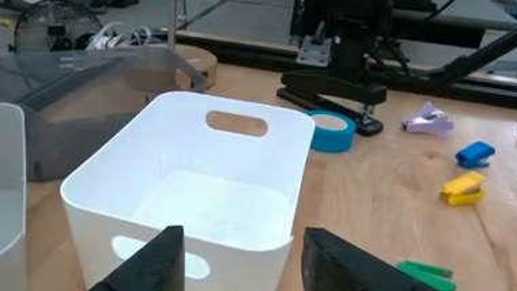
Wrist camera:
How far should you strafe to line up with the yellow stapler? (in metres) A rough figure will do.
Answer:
0.24 m to the right
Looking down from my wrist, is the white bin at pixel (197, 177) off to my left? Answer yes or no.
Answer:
yes
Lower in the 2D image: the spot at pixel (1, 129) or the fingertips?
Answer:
the fingertips
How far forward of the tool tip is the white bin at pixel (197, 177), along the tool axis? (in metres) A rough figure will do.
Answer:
0.30 m
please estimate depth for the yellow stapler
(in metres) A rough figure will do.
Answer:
0.41 m
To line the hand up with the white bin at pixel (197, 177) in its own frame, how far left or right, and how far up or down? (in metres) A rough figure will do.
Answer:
0.01 m to the left; 0.10 m down
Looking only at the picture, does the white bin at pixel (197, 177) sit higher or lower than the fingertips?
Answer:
higher
